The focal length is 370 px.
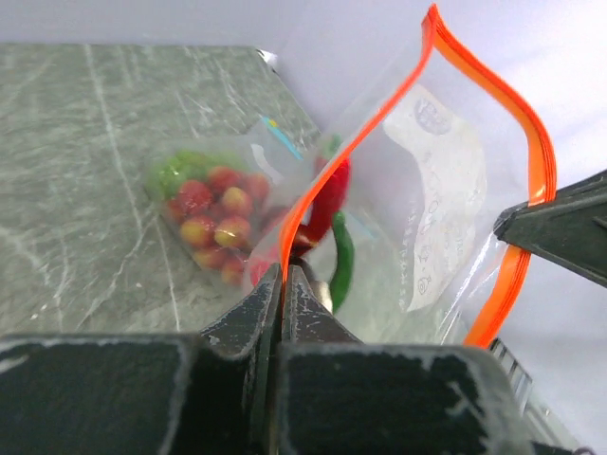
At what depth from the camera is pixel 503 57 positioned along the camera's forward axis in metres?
0.52

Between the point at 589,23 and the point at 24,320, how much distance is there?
0.70m

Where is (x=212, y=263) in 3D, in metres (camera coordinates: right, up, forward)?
(-0.099, -0.037, 0.411)

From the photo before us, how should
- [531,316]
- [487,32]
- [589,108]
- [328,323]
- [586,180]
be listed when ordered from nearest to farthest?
[328,323] → [586,180] → [589,108] → [487,32] → [531,316]

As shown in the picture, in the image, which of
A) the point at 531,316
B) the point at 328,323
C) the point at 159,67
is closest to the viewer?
the point at 328,323

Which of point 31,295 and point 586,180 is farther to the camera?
point 31,295

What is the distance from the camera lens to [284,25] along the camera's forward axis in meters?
0.74

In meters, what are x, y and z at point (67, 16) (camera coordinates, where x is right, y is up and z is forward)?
(-0.305, 0.278, 0.478)

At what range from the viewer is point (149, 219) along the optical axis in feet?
1.43

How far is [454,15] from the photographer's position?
546 mm

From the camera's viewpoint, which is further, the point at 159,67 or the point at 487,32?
the point at 159,67

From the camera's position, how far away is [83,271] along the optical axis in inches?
14.55

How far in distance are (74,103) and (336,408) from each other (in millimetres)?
546

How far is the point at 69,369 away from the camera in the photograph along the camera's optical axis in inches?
1.29

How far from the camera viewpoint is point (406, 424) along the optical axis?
33 mm

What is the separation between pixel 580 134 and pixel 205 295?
53.0 cm

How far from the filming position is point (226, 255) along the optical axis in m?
0.40

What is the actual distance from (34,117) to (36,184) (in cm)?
9.5

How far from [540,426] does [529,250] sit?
2.065 ft

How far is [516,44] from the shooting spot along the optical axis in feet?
1.67

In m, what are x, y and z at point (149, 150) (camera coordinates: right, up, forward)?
(-0.201, 0.105, 0.486)

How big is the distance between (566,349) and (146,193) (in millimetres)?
683

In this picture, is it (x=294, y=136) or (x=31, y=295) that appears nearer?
(x=31, y=295)
